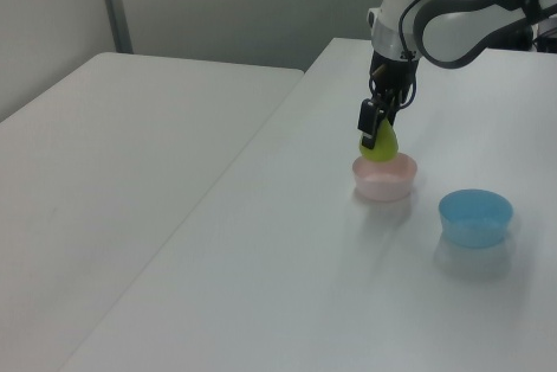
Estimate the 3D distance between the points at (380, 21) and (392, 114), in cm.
20.8
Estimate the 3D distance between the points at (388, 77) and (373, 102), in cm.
4.6
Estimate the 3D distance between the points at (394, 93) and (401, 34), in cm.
13.3
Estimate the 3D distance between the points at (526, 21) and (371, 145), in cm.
36.8
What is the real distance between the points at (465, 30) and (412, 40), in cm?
14.8
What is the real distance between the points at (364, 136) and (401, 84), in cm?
11.4
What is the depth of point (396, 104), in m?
1.235
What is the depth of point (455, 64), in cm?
98.8
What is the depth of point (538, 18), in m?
0.917
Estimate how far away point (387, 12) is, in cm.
107.5
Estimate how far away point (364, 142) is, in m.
1.228
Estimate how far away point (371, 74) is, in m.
1.160
